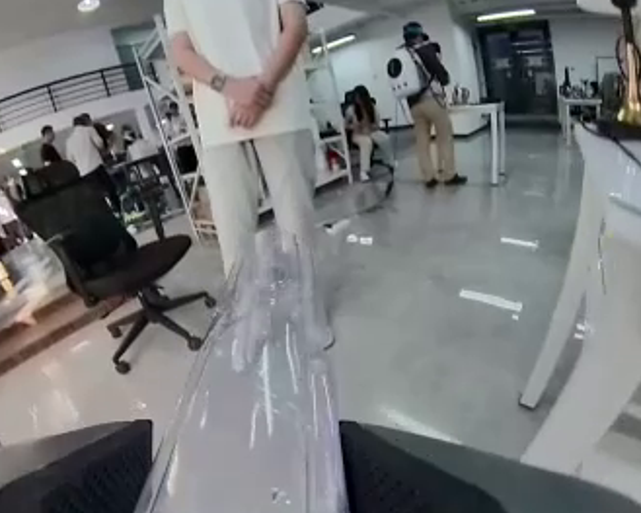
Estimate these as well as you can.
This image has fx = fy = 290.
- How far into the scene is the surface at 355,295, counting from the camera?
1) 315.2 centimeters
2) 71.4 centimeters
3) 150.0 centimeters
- 3
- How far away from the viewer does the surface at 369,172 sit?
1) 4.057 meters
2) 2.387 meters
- 1
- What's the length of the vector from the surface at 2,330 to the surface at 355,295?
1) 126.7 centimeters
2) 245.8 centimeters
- 2
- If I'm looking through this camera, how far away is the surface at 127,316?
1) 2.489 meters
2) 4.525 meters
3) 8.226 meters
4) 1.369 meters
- 4
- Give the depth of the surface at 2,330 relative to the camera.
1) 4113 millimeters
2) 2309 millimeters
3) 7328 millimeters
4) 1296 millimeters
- 4
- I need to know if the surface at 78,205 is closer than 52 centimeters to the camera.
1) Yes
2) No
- 2
